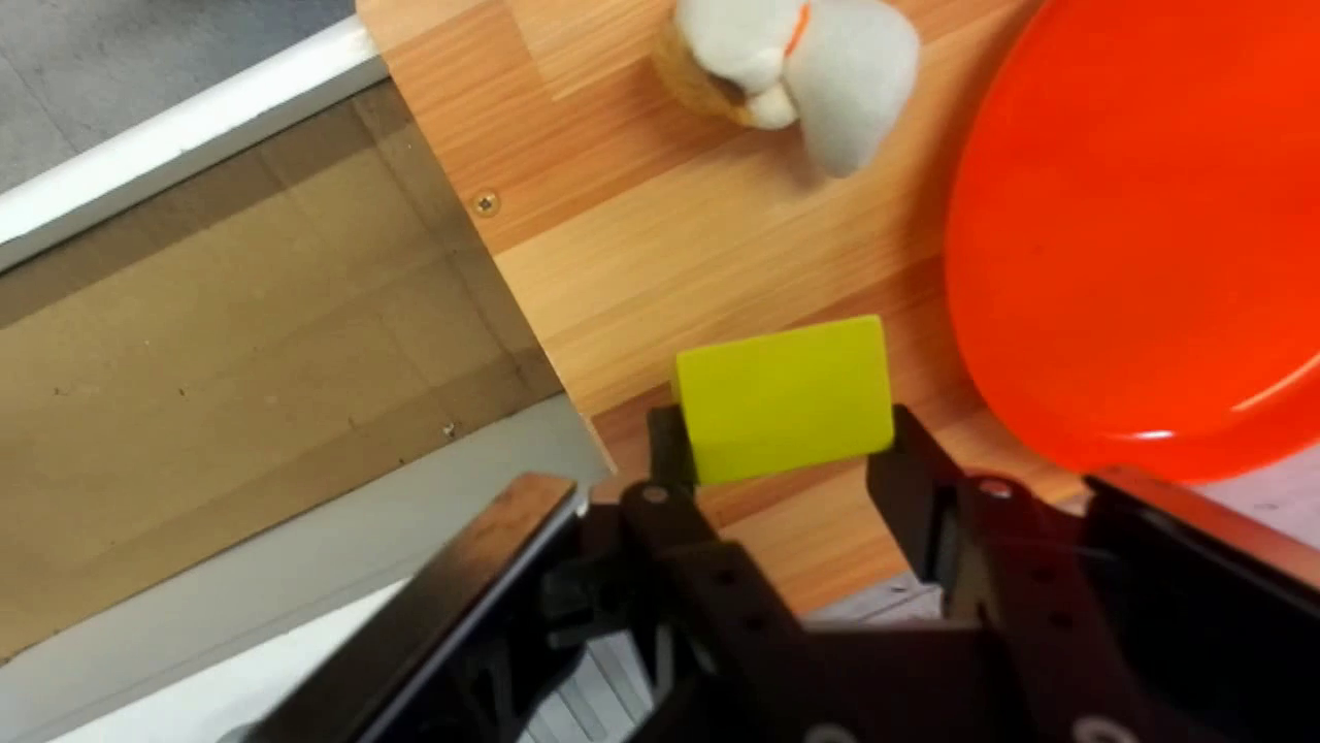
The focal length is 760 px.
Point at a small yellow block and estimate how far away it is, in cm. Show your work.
Location: (781, 393)
Opposite edges: (685, 420), (888, 380)
Size in the image = √((888 - 685)² + (420 - 380)²) = 207 px
Real size ≈ 4.3 cm
Distance = focal length · real size / size in the image = 760 · 4.3 / 207 = 15.8 cm
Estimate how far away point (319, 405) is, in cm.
32.5
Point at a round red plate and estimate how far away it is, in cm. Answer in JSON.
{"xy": [1134, 264], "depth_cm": 23.0}
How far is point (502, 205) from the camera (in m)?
0.210
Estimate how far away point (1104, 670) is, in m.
0.080
